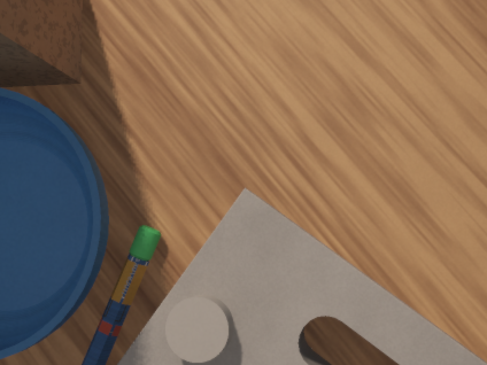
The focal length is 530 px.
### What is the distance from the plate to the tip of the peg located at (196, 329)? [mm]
Around 8 mm.

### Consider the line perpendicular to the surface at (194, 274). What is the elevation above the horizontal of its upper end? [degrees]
Around 90 deg.

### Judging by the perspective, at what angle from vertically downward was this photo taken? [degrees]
Around 13 deg.

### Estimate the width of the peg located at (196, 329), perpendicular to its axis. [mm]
Around 22 mm.

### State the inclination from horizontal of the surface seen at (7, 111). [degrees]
Around 58 deg.

